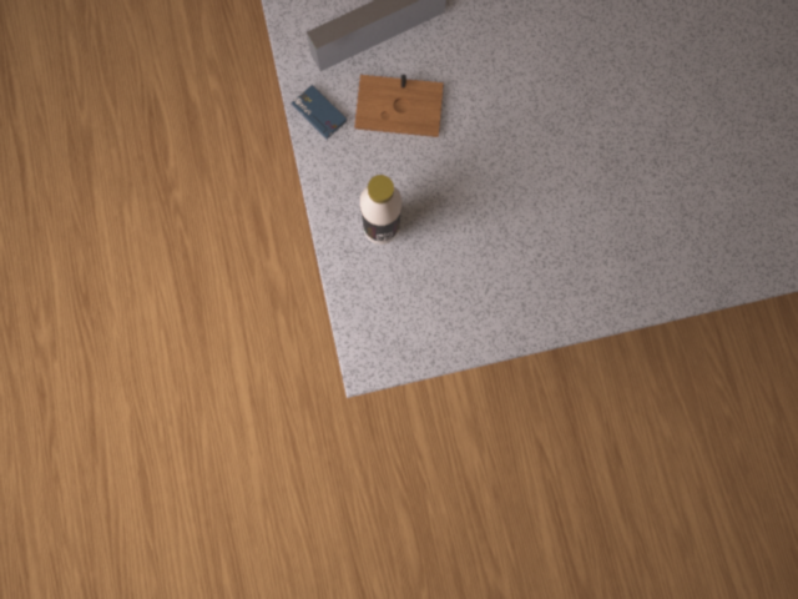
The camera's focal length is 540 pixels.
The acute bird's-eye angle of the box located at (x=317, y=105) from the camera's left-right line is 46 deg.
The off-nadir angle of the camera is 9 deg.
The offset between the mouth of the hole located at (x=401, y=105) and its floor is 0.6 centimeters.
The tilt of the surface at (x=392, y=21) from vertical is 0 deg.
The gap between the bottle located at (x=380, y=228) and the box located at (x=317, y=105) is 12.5 centimeters.
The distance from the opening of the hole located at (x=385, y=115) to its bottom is 0.4 centimeters.
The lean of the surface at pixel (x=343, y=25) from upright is 90 deg.
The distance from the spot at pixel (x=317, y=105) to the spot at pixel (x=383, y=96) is 9.6 centimeters.
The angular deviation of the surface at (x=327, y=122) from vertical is 90 deg.
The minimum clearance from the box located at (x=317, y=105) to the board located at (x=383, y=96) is 1.1 centimeters.
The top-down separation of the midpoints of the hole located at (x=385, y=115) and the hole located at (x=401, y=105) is 2.8 centimeters.
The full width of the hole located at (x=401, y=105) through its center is 2.4 centimeters.
